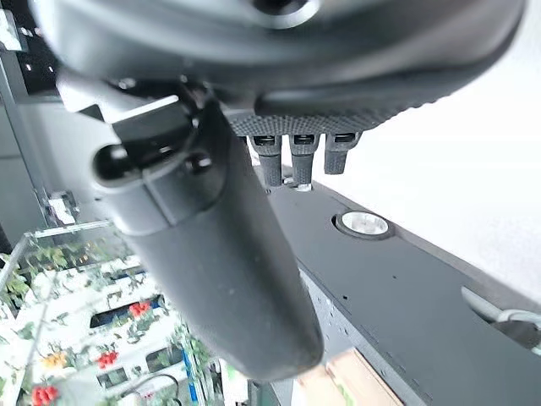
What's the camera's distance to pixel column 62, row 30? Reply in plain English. It's 4.1 cm away.
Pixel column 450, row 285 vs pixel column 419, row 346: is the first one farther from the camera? yes
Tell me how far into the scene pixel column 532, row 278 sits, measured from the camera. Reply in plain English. Approximately 51.4 cm.
